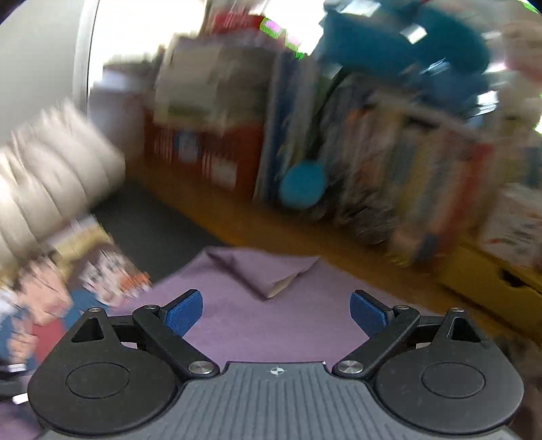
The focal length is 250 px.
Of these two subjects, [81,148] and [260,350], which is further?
[81,148]

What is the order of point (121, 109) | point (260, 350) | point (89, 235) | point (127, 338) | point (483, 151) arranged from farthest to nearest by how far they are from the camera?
point (121, 109), point (89, 235), point (483, 151), point (260, 350), point (127, 338)

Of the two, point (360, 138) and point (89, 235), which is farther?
point (360, 138)

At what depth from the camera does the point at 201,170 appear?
0.491 metres

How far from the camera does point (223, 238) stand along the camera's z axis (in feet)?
1.157

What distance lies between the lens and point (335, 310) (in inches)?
10.46

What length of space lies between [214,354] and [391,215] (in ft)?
1.039

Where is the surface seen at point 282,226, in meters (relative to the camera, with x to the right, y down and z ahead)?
(0.009, -0.014, 0.404)

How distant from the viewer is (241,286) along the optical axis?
10.68 inches

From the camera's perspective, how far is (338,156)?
0.381 m

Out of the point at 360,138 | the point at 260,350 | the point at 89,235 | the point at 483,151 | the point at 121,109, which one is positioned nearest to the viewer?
the point at 260,350

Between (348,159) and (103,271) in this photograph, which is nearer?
(103,271)

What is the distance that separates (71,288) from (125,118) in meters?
0.489

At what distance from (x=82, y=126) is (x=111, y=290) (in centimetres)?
31.6

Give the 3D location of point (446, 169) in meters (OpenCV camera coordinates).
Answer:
(0.246, -0.096, 0.299)

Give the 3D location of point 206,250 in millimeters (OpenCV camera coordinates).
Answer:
(-87, 19, 302)

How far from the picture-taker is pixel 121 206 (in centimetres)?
37.6

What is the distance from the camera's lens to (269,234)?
38.2cm

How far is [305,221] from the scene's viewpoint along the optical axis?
427mm

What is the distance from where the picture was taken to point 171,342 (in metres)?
0.066

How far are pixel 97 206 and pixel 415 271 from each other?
54.4 cm

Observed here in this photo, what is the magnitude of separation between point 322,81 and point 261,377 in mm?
401

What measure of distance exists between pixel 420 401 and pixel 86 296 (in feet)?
0.984
